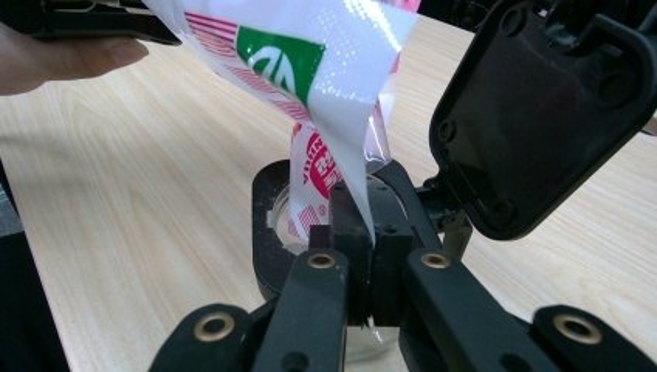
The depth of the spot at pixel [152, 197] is 25cm.
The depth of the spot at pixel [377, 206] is 9cm.
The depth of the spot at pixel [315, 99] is 7cm.
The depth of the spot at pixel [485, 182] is 13cm.
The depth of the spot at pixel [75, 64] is 16cm.
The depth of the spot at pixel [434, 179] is 16cm.
